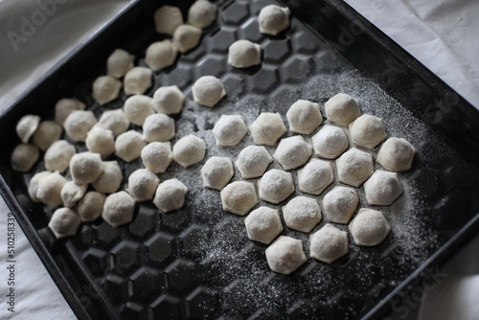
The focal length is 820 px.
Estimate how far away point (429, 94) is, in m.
0.719
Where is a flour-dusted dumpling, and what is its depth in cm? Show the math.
Location: (285, 255)
Endpoints: (268, 264), (302, 245)
Size in pixels = √((302 - 268)² + (264 - 245)²) = 39 px
True size ≈ 3.4 cm
Depth = focal length · true size / size in pixels = 820 · 3.4 / 39 = 71.5 cm
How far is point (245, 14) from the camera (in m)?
0.844
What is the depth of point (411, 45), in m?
0.802
